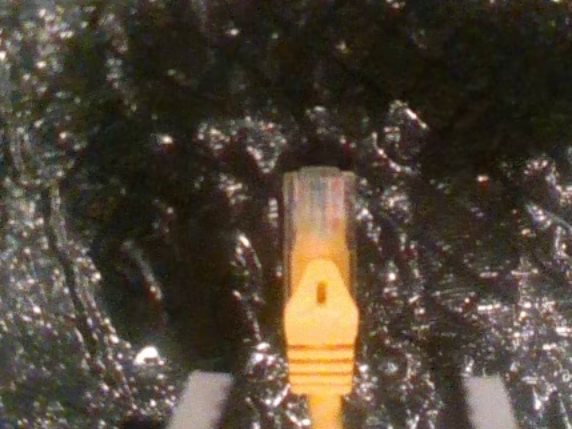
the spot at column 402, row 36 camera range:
12.2 centimeters.
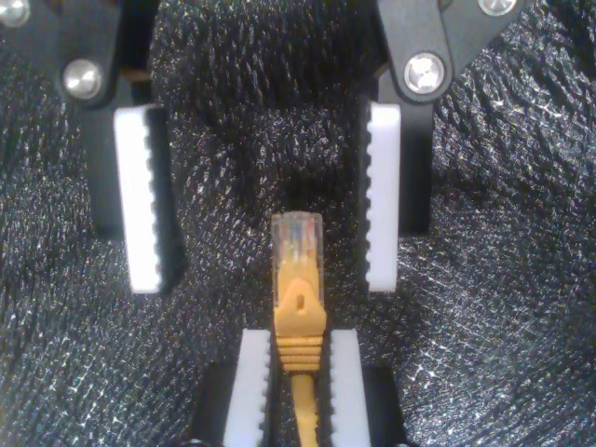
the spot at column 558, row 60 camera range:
38.2 centimeters.
